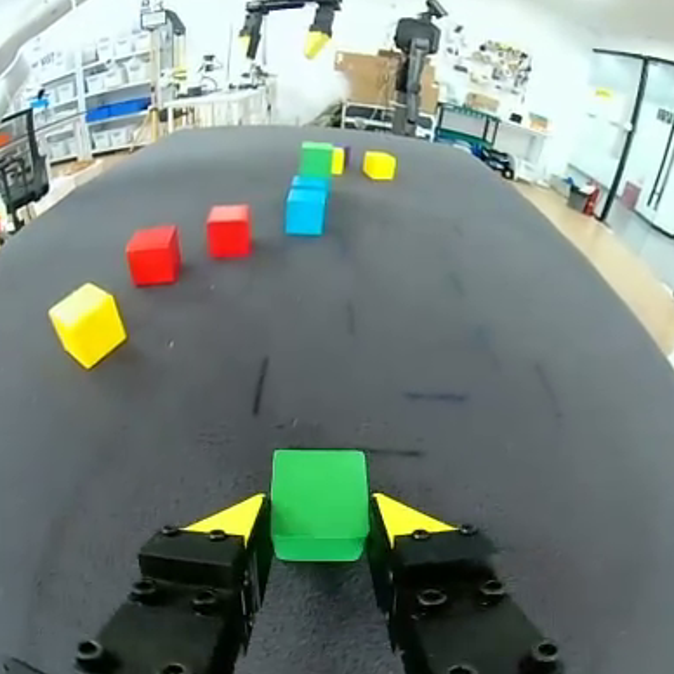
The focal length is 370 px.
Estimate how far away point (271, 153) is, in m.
0.490
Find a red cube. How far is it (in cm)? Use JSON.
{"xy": [153, 256], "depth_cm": 20.8}
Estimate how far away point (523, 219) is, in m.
0.399
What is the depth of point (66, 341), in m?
0.159
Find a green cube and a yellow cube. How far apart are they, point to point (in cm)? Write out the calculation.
Green cube: pixel (318, 487), depth ≈ 10.6 cm
Yellow cube: pixel (87, 322), depth ≈ 15.6 cm
Gap across the image ≈ 13.4 cm
Depth gap = 15.6 - 10.6 = 5.0 cm
Straight-line distance = √(gap across the image² + depth gap²) = √(13.4² + 5.0²) = 14.3 cm
